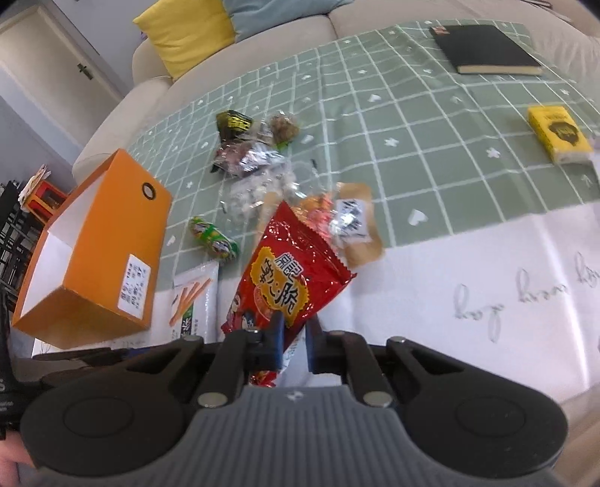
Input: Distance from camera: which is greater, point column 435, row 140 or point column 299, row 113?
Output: Point column 299, row 113.
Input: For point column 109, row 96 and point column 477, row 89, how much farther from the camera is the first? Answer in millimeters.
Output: 1892 mm.
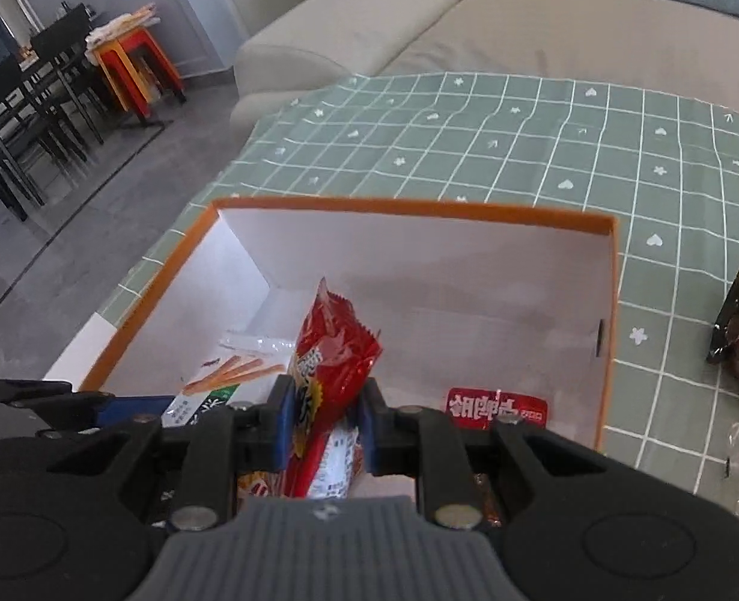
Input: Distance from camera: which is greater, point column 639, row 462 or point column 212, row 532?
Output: Point column 639, row 462.
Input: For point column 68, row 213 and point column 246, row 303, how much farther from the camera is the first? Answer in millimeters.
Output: 1414 mm.
